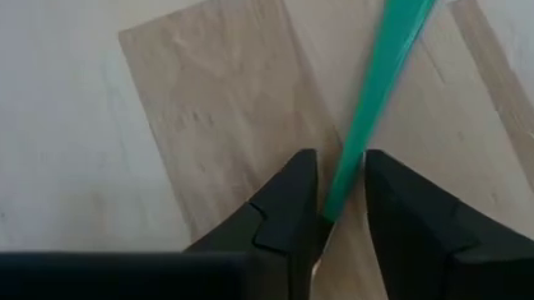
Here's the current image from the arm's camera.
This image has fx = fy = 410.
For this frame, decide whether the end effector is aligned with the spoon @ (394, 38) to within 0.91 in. no
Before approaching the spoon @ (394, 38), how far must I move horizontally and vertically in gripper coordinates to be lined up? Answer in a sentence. The sideways and vertical offset from the gripper's axis to the spoon @ (394, 38) is 0.5 in right and 1.3 in up.
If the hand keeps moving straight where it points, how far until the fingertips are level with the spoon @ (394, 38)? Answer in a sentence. Ignoring sideways offset, the spoon @ (394, 38) is ahead of the fingertips along the gripper's pointing direction by 0.3 in.
